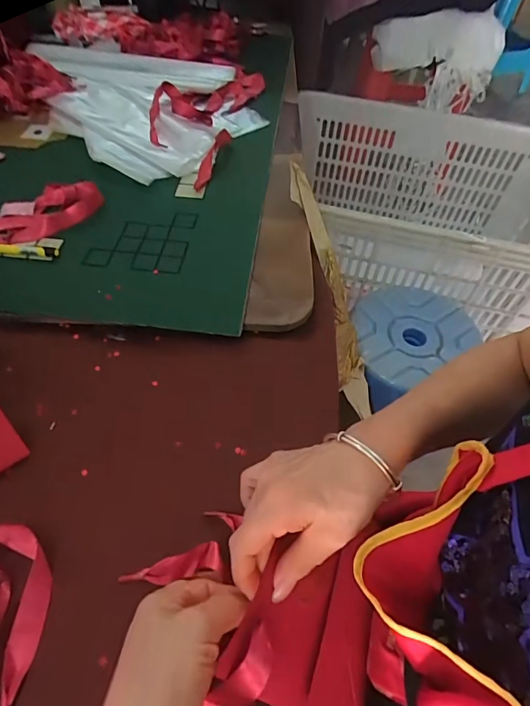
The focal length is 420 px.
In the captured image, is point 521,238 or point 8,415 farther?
point 521,238

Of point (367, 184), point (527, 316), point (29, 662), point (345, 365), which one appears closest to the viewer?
point (29, 662)

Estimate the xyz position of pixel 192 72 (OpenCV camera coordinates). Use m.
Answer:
(-0.132, -0.509, 0.757)

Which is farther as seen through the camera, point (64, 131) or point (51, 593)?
point (64, 131)

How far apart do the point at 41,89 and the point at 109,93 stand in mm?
107

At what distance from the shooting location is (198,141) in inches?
25.10

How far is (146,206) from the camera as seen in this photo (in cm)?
55.3

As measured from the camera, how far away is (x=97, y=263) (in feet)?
1.622

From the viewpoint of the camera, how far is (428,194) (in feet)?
4.019

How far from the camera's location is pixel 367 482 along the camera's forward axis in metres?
0.249

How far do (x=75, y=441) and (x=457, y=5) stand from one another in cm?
149.9

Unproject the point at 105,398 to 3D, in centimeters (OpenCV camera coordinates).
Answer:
(-15.6, 4.4, 40.8)

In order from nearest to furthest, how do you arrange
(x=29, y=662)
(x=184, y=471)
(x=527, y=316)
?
(x=29, y=662) → (x=184, y=471) → (x=527, y=316)

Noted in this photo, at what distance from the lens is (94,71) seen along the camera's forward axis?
767 mm

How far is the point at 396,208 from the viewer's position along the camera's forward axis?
1.277 metres

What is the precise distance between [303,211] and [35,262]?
343 mm

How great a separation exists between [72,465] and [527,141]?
1.231m

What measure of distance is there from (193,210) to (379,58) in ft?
3.434

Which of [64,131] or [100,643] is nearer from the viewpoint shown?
[100,643]

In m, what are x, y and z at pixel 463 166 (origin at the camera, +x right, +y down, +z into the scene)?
(0.530, -0.498, 1.115)

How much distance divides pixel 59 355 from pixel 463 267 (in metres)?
0.730

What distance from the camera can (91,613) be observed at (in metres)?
0.303

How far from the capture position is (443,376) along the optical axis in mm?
323
